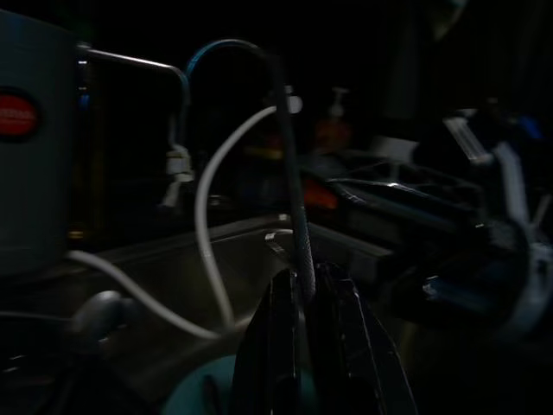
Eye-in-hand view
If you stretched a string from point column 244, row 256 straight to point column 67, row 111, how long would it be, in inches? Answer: About 14.5 inches
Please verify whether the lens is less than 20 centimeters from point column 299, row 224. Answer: Yes
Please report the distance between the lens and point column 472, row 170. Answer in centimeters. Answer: About 18.9 centimeters
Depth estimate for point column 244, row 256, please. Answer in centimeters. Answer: About 62.4 centimeters
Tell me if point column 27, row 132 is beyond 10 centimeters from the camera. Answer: Yes
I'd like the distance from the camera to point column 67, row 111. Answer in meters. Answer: About 0.343 meters
